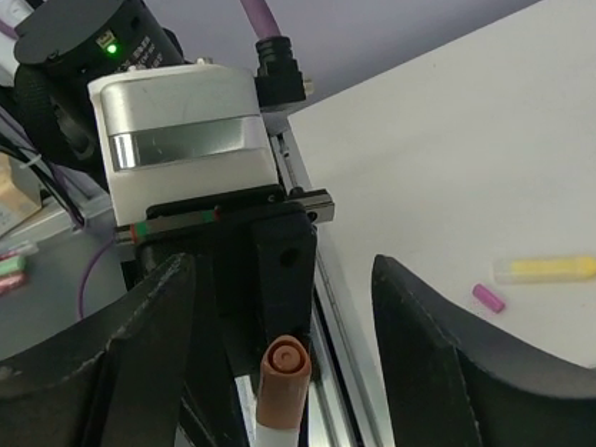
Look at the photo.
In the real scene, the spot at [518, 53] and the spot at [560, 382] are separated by 704 mm, point to point.
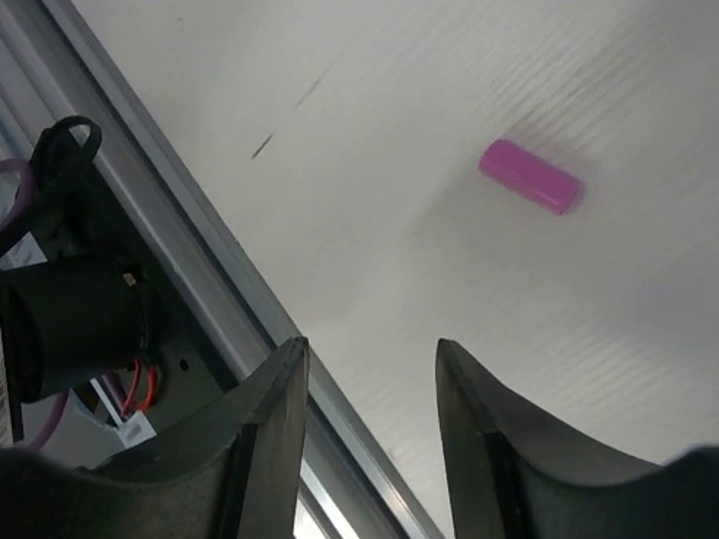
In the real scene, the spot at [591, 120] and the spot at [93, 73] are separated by 246 mm, point to point.
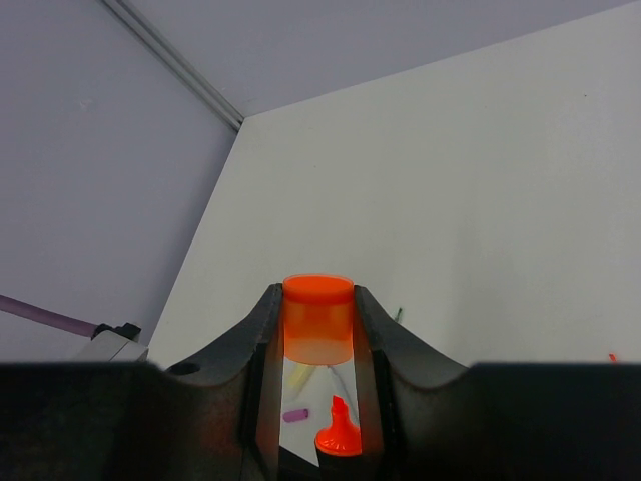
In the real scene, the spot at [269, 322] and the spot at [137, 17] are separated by 810 mm, point to point.
